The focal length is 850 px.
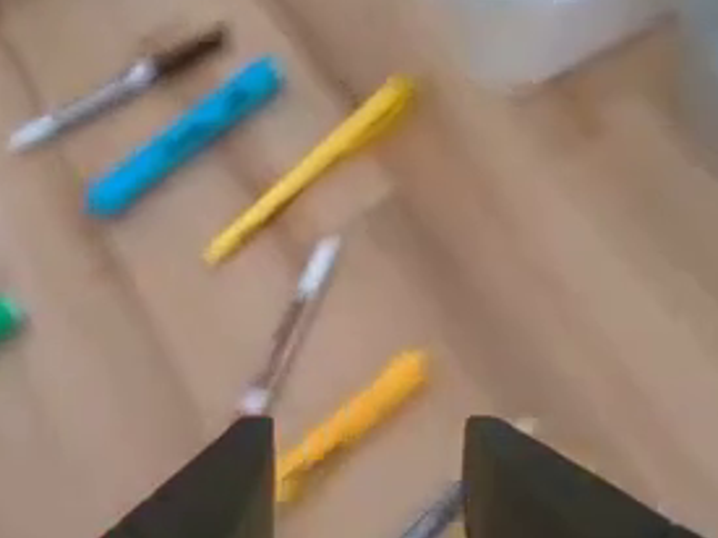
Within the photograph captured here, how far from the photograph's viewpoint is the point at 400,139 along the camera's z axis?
0.42m

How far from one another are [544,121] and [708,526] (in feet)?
0.64

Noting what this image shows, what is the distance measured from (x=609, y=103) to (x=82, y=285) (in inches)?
10.65

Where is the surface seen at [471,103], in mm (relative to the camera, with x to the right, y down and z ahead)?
(54, -81, 424)

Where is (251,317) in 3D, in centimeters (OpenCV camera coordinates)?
(-5.1, 2.3, 39.3)

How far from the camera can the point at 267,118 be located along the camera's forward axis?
0.44m

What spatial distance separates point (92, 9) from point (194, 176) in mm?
147

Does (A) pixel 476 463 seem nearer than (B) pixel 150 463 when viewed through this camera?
Yes

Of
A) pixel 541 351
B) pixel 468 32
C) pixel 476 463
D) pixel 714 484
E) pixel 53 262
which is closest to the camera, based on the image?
pixel 476 463

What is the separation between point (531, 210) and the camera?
0.39 m

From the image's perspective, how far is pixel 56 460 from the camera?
14.88 inches

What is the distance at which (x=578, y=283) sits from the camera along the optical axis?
374mm

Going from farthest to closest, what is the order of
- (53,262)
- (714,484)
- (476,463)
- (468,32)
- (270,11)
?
(270,11)
(53,262)
(468,32)
(714,484)
(476,463)

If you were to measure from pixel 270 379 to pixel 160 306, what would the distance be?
7.1 cm

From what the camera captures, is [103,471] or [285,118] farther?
[285,118]

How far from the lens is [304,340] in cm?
38.4

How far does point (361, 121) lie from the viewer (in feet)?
1.38

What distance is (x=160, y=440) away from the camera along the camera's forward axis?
14.71 inches

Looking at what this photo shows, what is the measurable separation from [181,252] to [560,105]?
7.70 inches

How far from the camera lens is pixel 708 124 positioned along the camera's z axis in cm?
38.0

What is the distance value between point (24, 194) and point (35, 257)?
0.136 ft

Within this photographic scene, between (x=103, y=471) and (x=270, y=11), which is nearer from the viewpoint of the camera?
(x=103, y=471)

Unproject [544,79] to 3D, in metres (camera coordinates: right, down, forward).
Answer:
(0.087, -0.090, 0.416)
